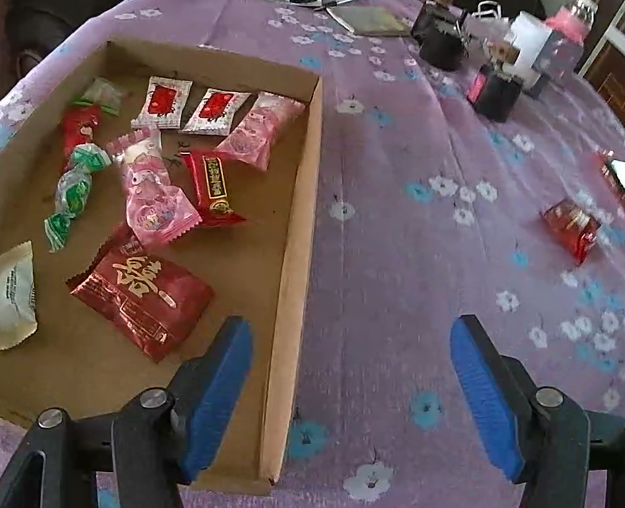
1. From the camera, how far is the shallow cardboard box located at x=302, y=213? Round it. Write numbers in words.
twenty-one centimetres
2. How far off is the loose red snack packet located at x=572, y=228 from whoever took this picture? Round it. Write numbers in words.
twenty-eight centimetres
3. From this vantage point, how far off is pixel x=102, y=118? Round it. Write numbers in words.
twenty-four centimetres
4. camera to pixel x=273, y=47 longer than camera to the big red packet located at x=144, y=290? (yes/no)
yes
5. Can you tell how far pixel x=47, y=52 is from the camera? Round it. Write numbers in words.
eighty-four centimetres
6. Any idea how far the big red packet located at x=144, y=290 is from the loose red snack packet located at x=572, y=228? Round it. Write numbers in words.
thirty-four centimetres
7. Is the gap between the camera and pixel x=121, y=418 smaller than 3 centimetres? (yes/no)
no
